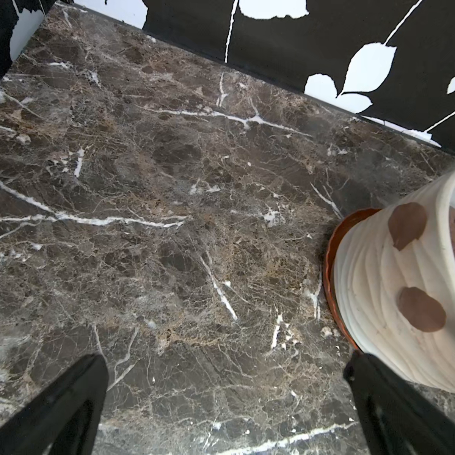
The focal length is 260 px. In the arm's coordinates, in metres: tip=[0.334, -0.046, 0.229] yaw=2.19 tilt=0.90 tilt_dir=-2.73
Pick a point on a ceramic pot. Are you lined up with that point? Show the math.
Ceramic pot: pixel (378, 299)
Spot straight below the gripper: (179, 346)
Offset right in the picture ~ 0.185 m
Offset up in the picture ~ 0.041 m
Picture right, in the arm's axes = (cos(yaw), sin(yaw)) = (cos(2.19), sin(2.19)) = (-0.580, 0.814)
Picture up, in the arm's axes = (-sin(yaw), cos(yaw)) = (-0.814, -0.580)
Move = offset right * picture right + offset up * picture up = 0.185 * (-0.580, 0.814) + 0.041 * (-0.814, -0.580) = (-0.141, 0.127) m
Target = tip + move = (0.334, -0.046) + (-0.141, 0.127) = (0.193, 0.081) m
Length of the move = sqrt((-0.141)**2 + 0.127**2) = 0.190 m
Lined up (within 0.02 m)? 0.190 >= 0.02, so no
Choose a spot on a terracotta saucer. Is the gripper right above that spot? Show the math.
Terracotta saucer: pixel (334, 243)
Spot straight below the gripper: (179, 346)
Offset right in the picture ~ 0.204 m
Offset up in the picture ~ 0.120 m
Picture right, in the arm's axes = (cos(yaw), sin(yaw)) = (cos(2.19), sin(2.19)) = (-0.580, 0.814)
Picture up, in the arm's axes = (-sin(yaw), cos(yaw)) = (-0.814, -0.580)
Move = offset right * picture right + offset up * picture up = 0.204 * (-0.580, 0.814) + 0.120 * (-0.814, -0.580) = (-0.216, 0.096) m
Target = tip + move = (0.334, -0.046) + (-0.216, 0.096) = (0.118, 0.050) m
Length of the move = sqrt((-0.216)**2 + 0.096**2) = 0.236 m
Lined up (within 0.02 m)? 0.236 >= 0.02, so no
